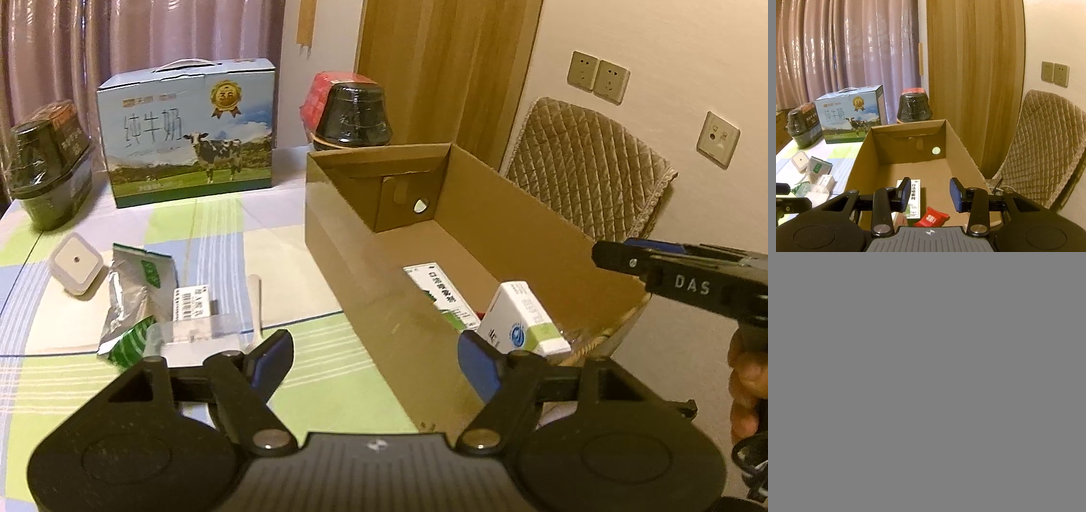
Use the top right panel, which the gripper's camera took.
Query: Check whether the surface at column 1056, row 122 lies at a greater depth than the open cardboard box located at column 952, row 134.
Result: yes
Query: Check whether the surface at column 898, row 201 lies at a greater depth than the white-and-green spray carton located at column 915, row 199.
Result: no
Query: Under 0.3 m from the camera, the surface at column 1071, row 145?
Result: no
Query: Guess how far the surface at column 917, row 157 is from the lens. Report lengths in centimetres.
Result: The estimated depth of the surface at column 917, row 157 from the camera is 48.4 cm.
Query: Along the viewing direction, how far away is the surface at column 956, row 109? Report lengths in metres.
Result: The surface at column 956, row 109 has a depth from the camera of 0.791 m.
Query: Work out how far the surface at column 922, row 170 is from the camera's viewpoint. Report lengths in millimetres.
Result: From the viewpoint of this photo, the surface at column 922, row 170 is 458 mm away.
